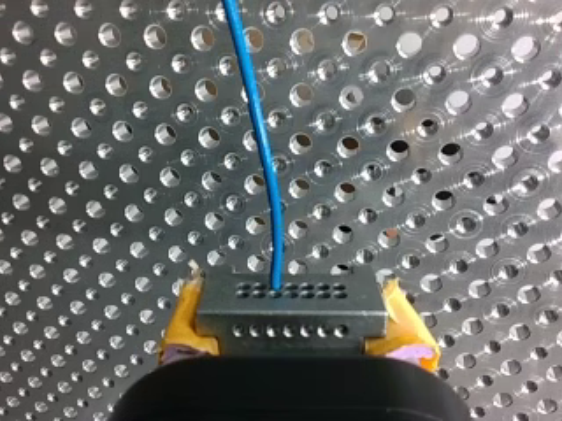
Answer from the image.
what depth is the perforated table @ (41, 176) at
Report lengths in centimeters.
About 25.6 centimeters from the camera.
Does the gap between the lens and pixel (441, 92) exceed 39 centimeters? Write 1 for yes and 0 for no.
0
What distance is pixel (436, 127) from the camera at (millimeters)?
Roughly 207 millimeters from the viewpoint.
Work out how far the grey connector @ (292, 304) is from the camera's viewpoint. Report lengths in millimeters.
About 114 millimeters.
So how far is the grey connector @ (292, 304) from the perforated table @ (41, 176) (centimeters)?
My estimate is 18.8 centimeters.
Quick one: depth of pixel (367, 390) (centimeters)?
Roughly 7.8 centimeters.
